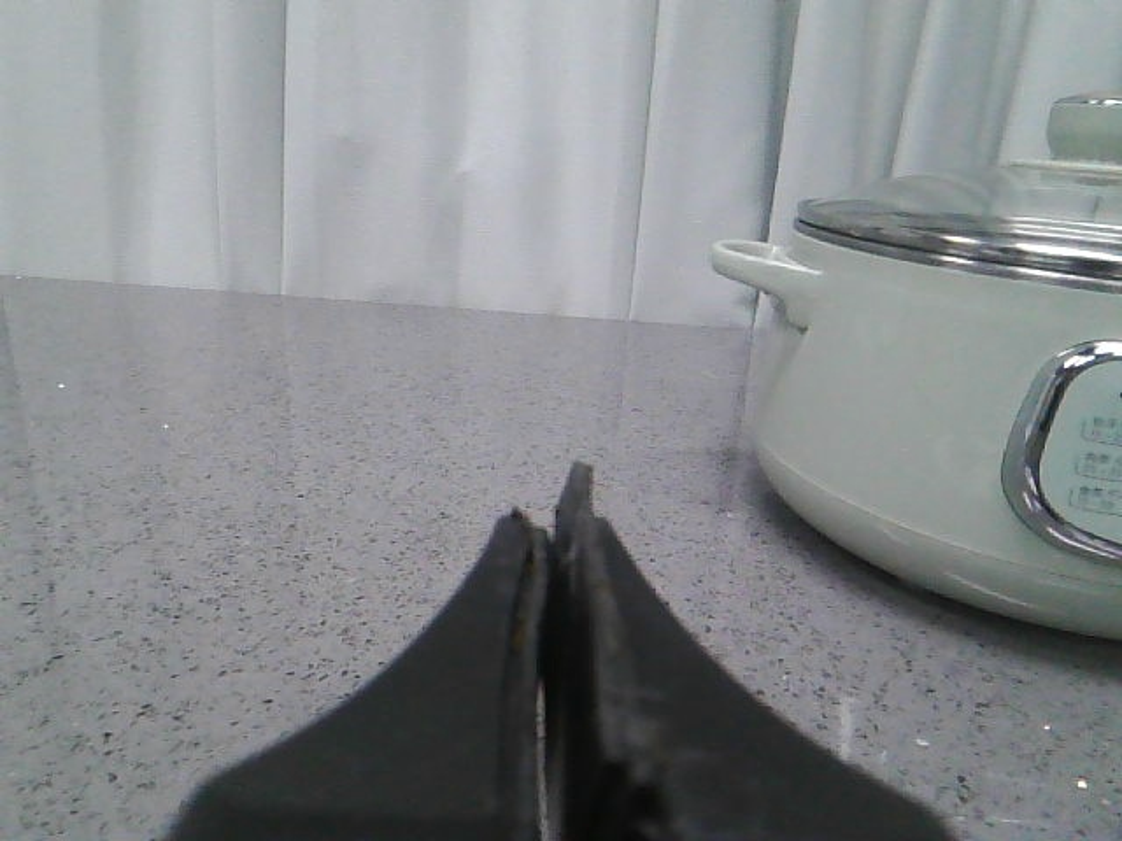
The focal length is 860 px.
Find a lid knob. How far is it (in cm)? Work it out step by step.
Location: (1084, 121)
Endpoints: (1084, 93), (1084, 160)
Size in pixels = 160 − 93 = 67 px
Actual size ≈ 2.7 cm
Depth = focal length × actual size / size in pixels = 860 × 2.7 / 67 = 34.7 cm
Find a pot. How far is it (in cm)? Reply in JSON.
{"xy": [937, 363], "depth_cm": 30.0}
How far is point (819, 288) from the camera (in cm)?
34.5
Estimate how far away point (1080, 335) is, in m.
0.274
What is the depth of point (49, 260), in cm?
76.2
